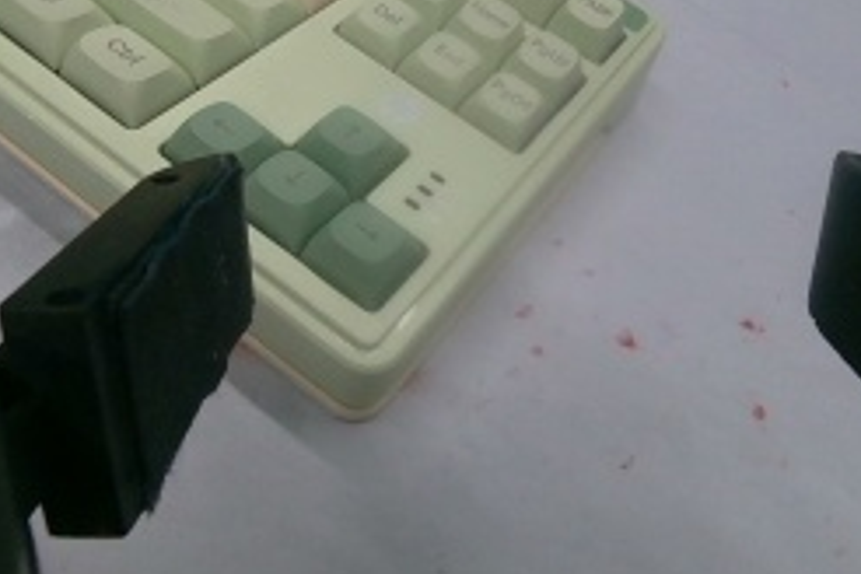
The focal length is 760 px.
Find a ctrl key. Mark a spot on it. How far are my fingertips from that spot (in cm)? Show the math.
Where the fingertips would meet: at (530, 233), depth ~ 11.2 cm
Ctrl key: at (120, 68), depth ~ 16.0 cm
Forward = object depth - fingertip depth = 16.0 - 11.2 = 4.8 cm
Right of the fingertips ~ -8.3 cm
Down from the fingertips ~ -3.1 cm
Distance = sqrt(forward**2 + right**2 + down**2) = sqrt(4.8**2 + (-8.3)**2 + (-3.1)**2) = 10.1 cm
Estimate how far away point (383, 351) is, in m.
0.14
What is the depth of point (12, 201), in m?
0.16
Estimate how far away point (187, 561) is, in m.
0.13
